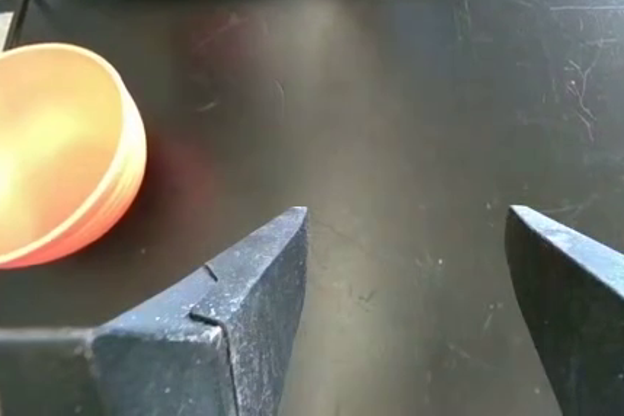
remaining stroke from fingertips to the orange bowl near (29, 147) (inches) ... 8.9
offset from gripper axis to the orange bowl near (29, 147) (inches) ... left by 10.4, then down by 2.3
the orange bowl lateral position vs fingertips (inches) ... left by 10.4
